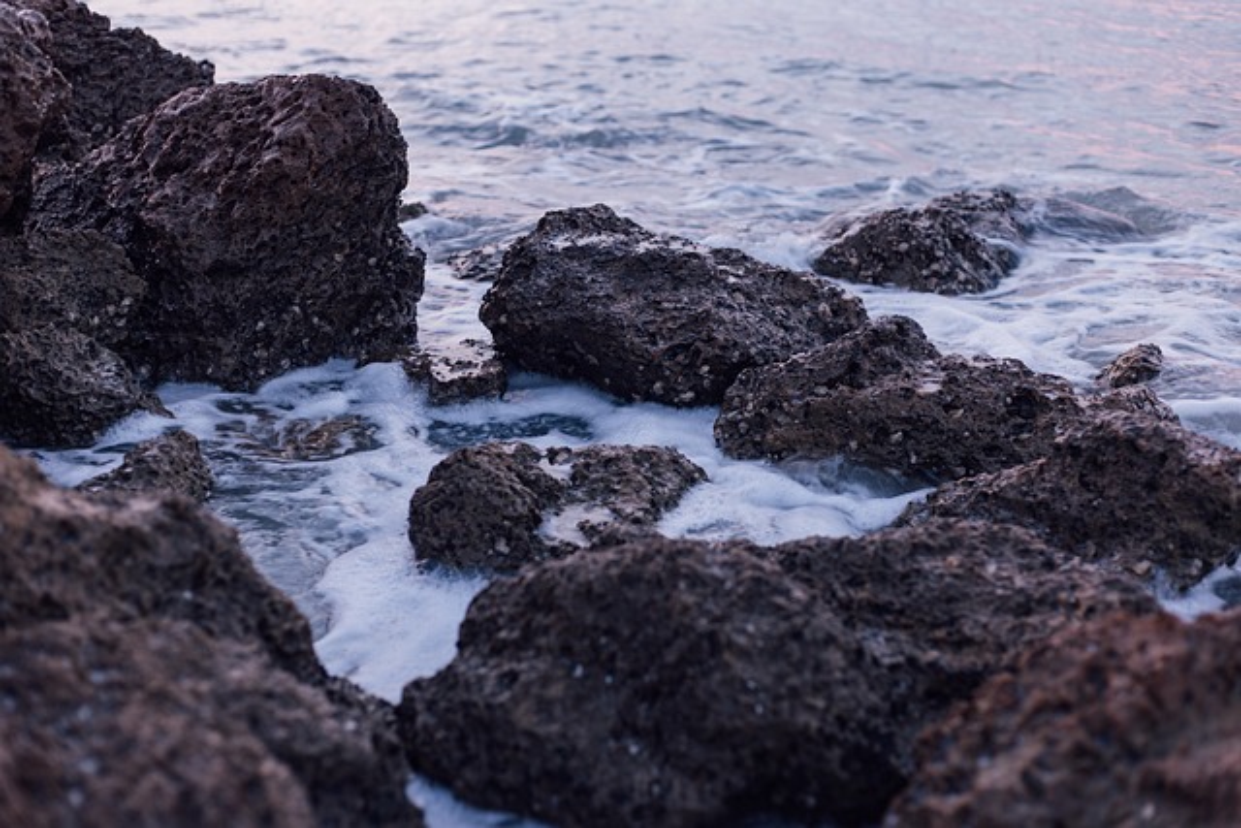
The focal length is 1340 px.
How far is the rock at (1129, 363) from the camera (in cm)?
547.9
